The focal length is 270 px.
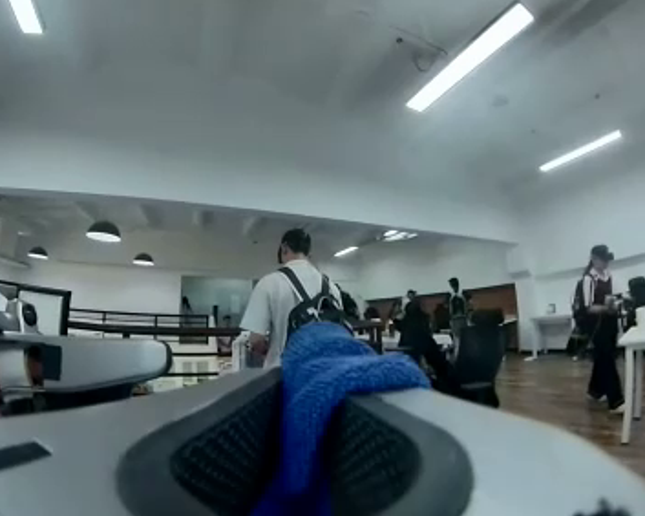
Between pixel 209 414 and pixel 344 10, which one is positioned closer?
pixel 209 414

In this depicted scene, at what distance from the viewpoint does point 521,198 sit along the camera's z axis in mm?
4519

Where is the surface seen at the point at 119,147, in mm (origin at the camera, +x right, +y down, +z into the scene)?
(-1972, -1052, 2155)

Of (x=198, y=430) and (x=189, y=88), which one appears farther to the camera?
(x=189, y=88)

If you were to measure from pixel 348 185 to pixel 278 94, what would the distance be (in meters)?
1.407

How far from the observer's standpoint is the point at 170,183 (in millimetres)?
2331

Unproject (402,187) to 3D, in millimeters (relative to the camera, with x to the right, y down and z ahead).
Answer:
(1082, -927, 3543)

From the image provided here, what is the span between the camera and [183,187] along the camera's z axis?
237.8 centimetres

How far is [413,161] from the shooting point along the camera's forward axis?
372.1 cm

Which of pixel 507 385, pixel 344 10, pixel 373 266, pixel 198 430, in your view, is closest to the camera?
pixel 198 430

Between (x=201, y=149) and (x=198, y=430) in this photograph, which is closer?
(x=198, y=430)

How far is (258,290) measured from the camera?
1.307 m

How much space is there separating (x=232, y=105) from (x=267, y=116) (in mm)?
414

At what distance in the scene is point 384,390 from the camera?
0.090 meters

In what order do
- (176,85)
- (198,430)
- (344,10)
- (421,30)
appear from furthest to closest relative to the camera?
(176,85) → (421,30) → (344,10) → (198,430)

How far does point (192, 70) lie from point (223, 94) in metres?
0.492

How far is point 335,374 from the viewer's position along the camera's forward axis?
91 millimetres

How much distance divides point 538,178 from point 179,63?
583.4cm

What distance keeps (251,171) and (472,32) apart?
266.8 centimetres

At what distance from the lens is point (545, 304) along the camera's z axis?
4.231 m

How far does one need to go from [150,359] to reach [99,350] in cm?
3.3

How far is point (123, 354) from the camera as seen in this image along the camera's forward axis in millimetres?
141

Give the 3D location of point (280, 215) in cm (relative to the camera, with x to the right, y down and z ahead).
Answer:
(-43.7, -44.5, 281.3)
